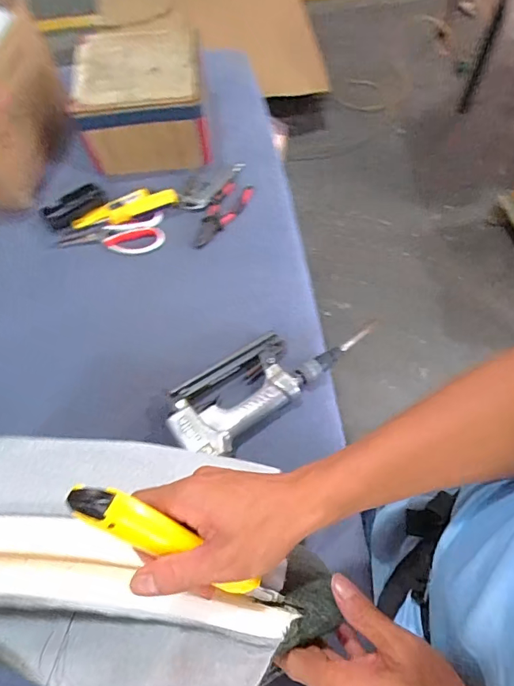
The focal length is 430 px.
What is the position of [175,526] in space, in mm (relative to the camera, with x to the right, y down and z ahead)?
(-53, 120, 280)

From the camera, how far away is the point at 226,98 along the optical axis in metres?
0.830

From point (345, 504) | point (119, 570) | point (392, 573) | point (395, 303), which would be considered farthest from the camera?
point (395, 303)

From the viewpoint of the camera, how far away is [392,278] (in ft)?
5.273

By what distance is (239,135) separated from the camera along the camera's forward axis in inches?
32.25

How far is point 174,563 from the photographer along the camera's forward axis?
267mm

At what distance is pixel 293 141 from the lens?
1.823 metres

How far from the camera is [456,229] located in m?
1.616

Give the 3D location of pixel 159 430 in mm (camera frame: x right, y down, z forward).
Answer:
(-134, 121, 589)

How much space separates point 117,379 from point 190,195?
35.0 cm

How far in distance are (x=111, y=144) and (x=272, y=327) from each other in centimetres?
42.9

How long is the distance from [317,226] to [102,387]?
4.079 ft

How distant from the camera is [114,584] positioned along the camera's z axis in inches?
12.31

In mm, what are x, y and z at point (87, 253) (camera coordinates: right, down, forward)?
(-277, -147, 702)

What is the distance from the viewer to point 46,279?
0.664m

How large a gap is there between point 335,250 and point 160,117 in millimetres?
1041

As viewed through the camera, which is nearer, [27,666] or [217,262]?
[27,666]

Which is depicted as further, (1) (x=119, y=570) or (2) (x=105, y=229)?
(2) (x=105, y=229)

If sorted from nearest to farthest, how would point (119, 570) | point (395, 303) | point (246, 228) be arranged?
1. point (119, 570)
2. point (246, 228)
3. point (395, 303)

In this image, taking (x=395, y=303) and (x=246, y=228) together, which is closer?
(x=246, y=228)

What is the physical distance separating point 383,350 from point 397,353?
0.175 feet

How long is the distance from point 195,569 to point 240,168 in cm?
69.5

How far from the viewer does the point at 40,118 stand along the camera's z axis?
2.429 ft
